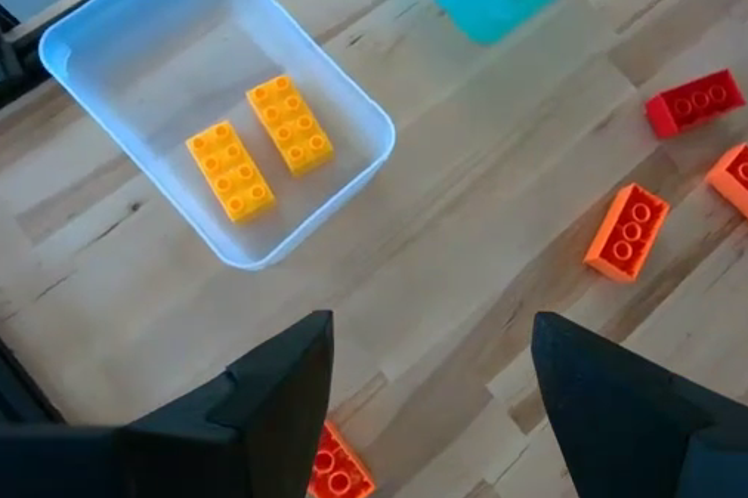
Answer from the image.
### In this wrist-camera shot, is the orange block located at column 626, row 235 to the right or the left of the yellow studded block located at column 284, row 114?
right

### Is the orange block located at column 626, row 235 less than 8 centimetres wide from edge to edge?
yes

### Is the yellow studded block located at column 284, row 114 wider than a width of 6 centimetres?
no

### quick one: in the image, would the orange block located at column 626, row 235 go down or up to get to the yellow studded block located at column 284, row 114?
up

